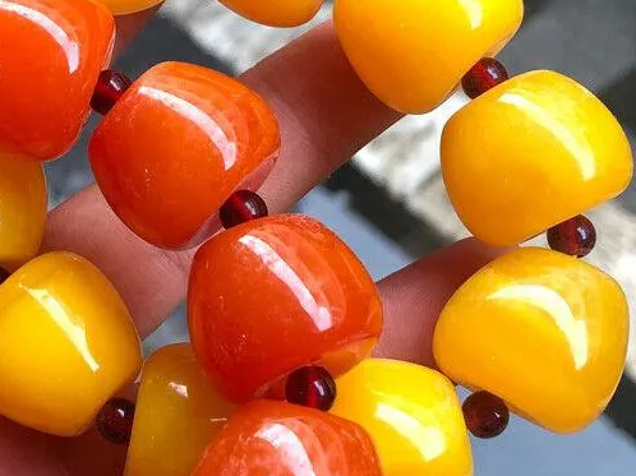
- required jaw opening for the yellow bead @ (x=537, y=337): 2.2 cm
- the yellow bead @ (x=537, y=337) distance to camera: 20.9 cm
